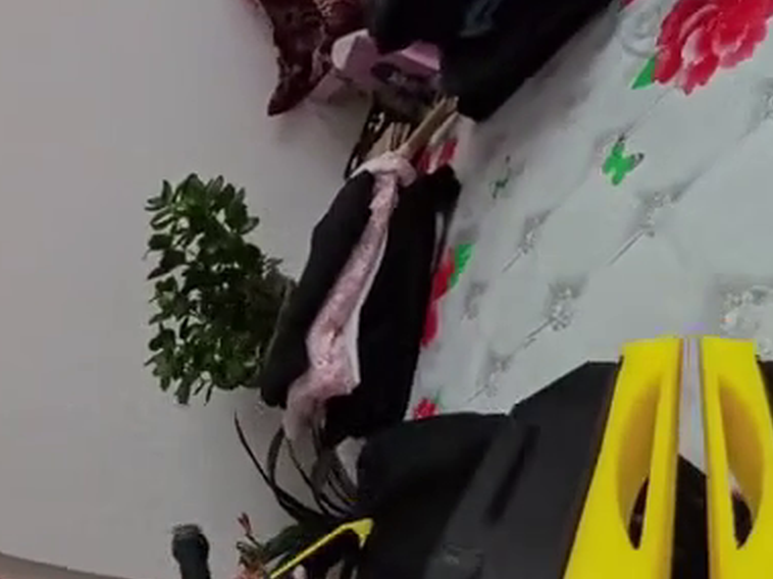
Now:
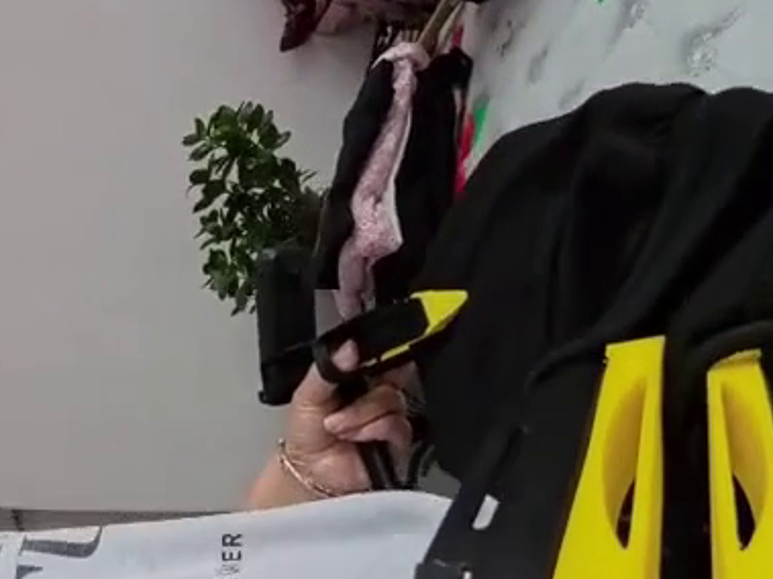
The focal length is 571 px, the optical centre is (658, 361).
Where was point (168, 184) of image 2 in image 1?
[130, 233]
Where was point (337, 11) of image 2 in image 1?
[332, 82]
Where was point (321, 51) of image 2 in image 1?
[310, 117]
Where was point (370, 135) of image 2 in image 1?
[339, 256]
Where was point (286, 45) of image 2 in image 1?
[275, 109]
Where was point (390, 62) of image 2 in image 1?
[373, 174]
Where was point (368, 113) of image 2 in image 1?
[340, 230]
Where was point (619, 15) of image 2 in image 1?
[635, 213]
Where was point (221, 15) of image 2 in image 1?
[214, 61]
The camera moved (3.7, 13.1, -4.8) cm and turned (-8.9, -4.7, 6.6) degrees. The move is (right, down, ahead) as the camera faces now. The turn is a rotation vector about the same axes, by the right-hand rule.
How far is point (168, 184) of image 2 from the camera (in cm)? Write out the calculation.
Match in image 1: (130, 233)
Lens distortion: too large to triangulate
Depth by eye ≈ 114.9 cm
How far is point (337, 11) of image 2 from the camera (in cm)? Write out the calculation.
Match in image 1: (332, 82)
Lens distortion: too large to triangulate
Depth by eye ≈ 121.7 cm
